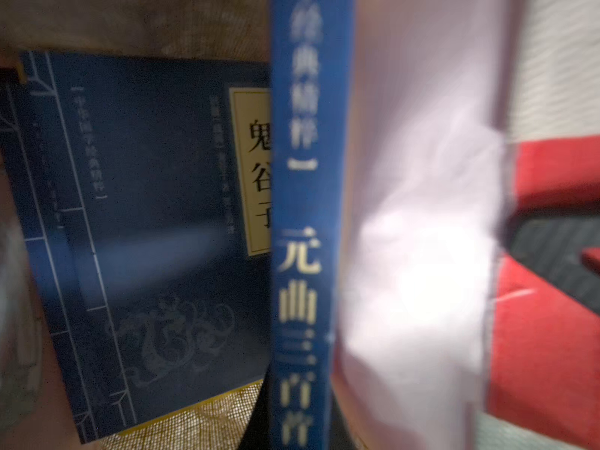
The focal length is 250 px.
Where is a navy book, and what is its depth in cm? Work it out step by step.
Position in the image: (135, 143)
Edge pixels: (120, 57), (209, 397)
Span in pixels = sqrt((209 - 120)^2 + (397 - 57)^2) = 351 px
Actual span: about 17.4 cm
Depth = focal length * actual span / span in pixels = 250 * 17.4 / 351 = 12.4 cm
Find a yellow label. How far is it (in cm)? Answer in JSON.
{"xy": [250, 100], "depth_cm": 13.2}
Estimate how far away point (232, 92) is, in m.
0.128
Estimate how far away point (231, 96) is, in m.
0.129
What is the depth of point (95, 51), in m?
0.106
